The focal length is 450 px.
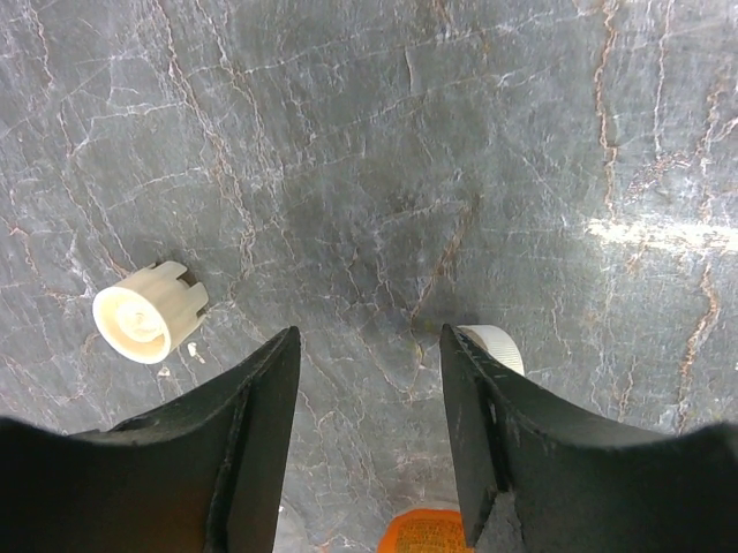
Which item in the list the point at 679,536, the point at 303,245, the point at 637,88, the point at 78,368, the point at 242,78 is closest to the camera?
the point at 679,536

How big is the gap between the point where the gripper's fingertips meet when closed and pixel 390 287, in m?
0.018

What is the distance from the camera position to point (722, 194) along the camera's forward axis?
11.6 centimetres

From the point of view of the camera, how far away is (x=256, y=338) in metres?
0.184

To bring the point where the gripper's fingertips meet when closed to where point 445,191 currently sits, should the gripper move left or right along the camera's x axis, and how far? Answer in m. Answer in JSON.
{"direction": "right", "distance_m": 0.023}

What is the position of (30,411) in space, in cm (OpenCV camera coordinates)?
(-20.0, 7.7, 25.9)

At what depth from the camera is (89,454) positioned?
0.043 m

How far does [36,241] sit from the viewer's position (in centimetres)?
19.4

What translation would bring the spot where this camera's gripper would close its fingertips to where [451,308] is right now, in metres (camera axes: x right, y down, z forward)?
(0.027, -0.008, 0.004)

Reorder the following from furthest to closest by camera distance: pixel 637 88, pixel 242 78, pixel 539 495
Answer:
pixel 242 78 → pixel 637 88 → pixel 539 495

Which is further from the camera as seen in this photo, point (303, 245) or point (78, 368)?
point (78, 368)

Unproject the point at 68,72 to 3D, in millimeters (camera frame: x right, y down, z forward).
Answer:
(-104, -70, 152)

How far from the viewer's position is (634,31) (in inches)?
4.18

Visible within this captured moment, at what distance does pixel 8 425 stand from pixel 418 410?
0.509ft

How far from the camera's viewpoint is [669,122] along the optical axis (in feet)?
0.368

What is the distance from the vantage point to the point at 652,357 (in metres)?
0.142

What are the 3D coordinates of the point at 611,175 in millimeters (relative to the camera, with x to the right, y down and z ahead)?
(64, -28, 121)

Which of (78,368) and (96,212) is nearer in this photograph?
(96,212)

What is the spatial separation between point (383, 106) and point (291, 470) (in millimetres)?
172

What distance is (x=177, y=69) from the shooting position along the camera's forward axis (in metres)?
0.141

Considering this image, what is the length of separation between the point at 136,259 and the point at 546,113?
6.29 inches

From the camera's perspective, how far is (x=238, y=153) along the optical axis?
0.487 ft

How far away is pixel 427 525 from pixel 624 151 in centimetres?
15.7

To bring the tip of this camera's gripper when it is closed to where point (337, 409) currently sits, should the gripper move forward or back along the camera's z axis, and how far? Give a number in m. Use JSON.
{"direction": "forward", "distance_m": 0.041}

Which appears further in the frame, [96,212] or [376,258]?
[96,212]

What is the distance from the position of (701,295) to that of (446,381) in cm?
7.8

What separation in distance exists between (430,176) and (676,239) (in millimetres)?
71
